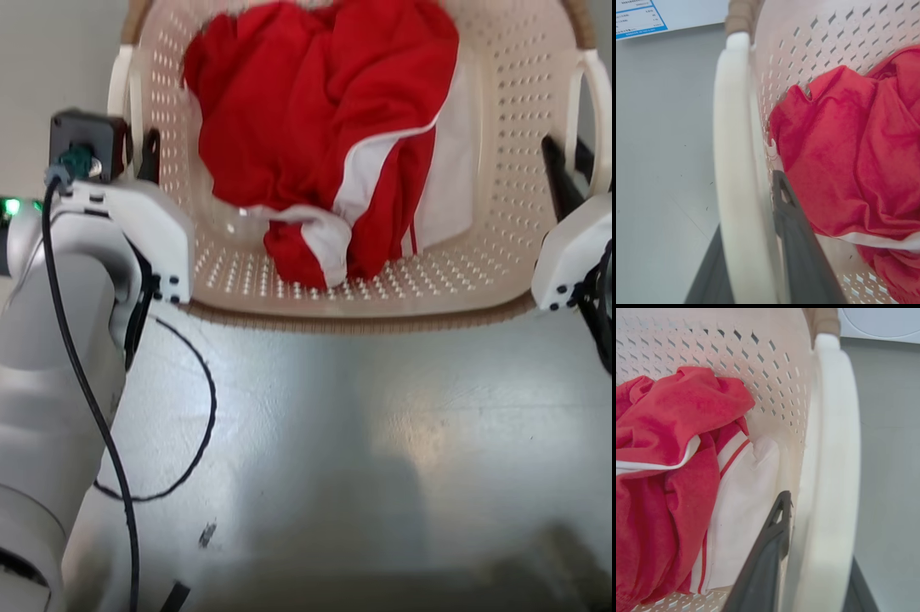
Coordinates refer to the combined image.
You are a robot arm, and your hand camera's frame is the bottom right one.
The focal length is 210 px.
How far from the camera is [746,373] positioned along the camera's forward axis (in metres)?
0.151

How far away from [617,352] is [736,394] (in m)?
0.111

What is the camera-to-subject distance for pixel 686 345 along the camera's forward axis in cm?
15.2

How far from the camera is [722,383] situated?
157mm

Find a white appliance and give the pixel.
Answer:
[919,324]

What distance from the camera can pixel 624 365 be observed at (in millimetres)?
193

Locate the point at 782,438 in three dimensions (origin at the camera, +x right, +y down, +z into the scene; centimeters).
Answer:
(1.3, -1.9, 18.0)

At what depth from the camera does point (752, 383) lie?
0.155 m

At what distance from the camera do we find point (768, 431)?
0.601 ft

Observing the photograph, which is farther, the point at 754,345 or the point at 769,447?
the point at 769,447

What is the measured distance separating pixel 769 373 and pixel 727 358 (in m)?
0.032

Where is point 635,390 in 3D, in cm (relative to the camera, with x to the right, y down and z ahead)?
(-11.2, -5.9, 19.0)

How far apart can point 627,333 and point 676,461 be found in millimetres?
105

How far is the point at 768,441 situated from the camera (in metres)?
0.181

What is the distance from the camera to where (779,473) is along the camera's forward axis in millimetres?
181

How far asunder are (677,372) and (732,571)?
0.521 feet
